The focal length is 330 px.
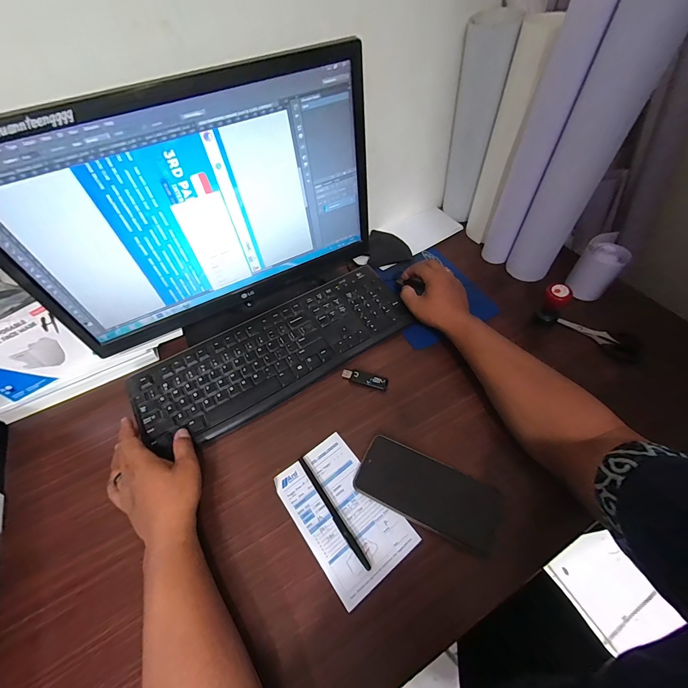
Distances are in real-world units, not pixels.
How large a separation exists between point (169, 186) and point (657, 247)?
1154 mm

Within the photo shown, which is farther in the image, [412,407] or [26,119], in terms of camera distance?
[412,407]

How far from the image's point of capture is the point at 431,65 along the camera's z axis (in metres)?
0.533

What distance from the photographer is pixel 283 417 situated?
47.3 centimetres

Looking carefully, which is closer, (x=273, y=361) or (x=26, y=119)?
(x=26, y=119)

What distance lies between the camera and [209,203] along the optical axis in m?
0.395

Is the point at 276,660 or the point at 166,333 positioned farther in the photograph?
the point at 166,333

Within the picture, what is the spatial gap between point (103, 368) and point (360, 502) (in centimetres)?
42.9

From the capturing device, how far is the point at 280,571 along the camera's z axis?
1.203 feet

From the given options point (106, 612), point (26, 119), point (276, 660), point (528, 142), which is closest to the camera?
point (26, 119)

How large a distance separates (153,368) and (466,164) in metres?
0.672

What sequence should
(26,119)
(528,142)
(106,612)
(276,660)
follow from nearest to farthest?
(26,119) → (276,660) → (106,612) → (528,142)

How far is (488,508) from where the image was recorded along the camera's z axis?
1.257ft

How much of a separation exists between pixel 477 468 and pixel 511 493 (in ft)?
0.147

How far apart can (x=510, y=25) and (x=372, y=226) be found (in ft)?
1.182

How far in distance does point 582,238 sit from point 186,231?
31.27 inches

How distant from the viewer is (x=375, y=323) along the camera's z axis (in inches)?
21.08

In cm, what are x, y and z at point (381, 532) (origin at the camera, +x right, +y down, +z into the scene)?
(4.4, 22.0, 38.0)

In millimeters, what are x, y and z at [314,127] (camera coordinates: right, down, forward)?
(-36, -263, 397)

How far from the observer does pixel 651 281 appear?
102.7cm

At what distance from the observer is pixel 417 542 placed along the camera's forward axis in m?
0.372

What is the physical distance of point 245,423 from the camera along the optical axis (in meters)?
0.464

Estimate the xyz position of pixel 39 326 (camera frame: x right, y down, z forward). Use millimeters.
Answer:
(-389, -22, 416)
